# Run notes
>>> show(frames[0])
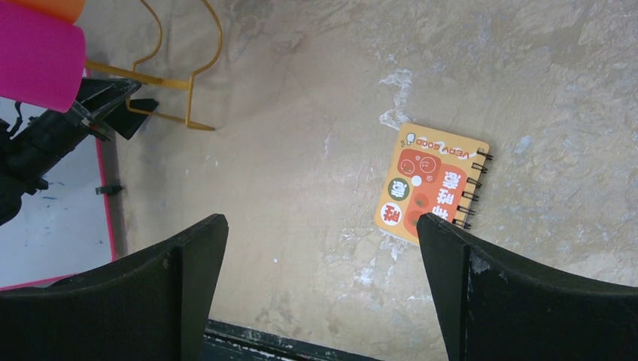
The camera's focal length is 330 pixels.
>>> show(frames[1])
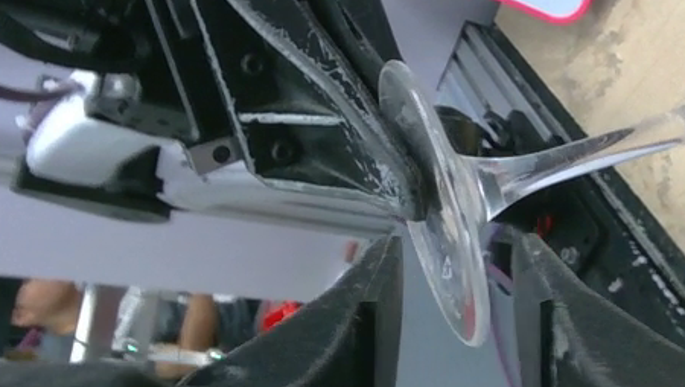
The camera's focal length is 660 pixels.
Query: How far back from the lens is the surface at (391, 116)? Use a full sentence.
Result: In this image, the depth of the surface at (391, 116) is roughly 17.1 cm.
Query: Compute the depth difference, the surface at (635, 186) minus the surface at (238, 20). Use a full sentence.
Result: In this image, the surface at (635, 186) is behind the surface at (238, 20) by roughly 25.3 cm.
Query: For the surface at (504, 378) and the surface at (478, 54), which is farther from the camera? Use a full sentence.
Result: Between the surface at (478, 54) and the surface at (504, 378), the one that lies farther from the camera is the surface at (478, 54).
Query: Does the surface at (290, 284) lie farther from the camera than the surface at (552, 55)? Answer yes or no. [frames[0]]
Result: Yes.
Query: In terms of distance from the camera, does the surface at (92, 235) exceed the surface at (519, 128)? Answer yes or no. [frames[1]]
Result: Yes.
